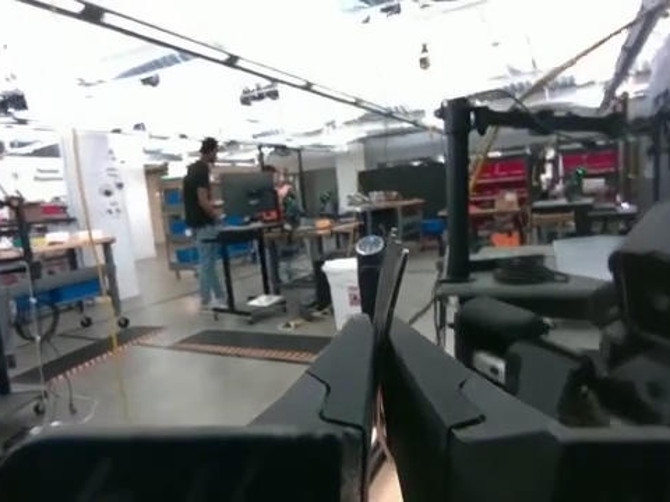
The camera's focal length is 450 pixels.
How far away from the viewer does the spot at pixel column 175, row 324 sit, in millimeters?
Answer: 4606mm
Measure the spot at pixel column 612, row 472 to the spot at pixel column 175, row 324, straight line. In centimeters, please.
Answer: 491.7cm
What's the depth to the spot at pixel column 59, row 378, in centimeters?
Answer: 333.6cm
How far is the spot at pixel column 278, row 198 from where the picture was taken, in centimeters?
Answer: 466.9cm
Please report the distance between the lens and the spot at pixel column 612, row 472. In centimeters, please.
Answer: 3.5cm
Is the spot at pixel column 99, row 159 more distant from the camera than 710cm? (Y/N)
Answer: N
